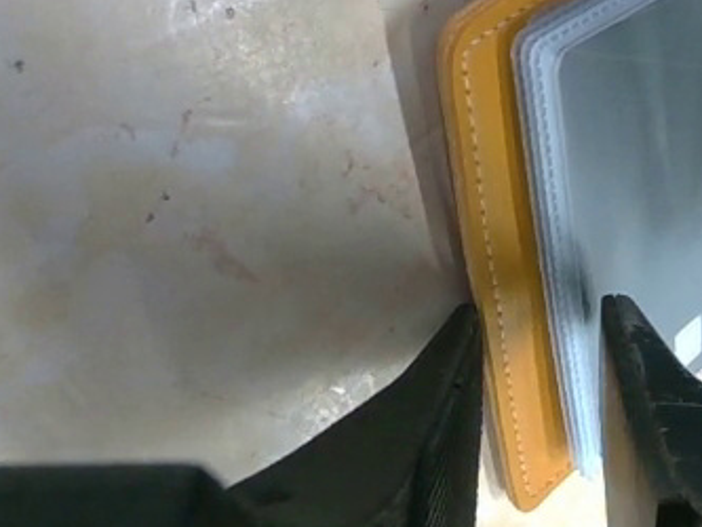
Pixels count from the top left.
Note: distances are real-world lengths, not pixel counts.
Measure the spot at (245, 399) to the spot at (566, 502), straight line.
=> 0.092m
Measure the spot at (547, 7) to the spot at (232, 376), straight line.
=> 0.067m
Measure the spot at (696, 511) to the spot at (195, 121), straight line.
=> 0.074m
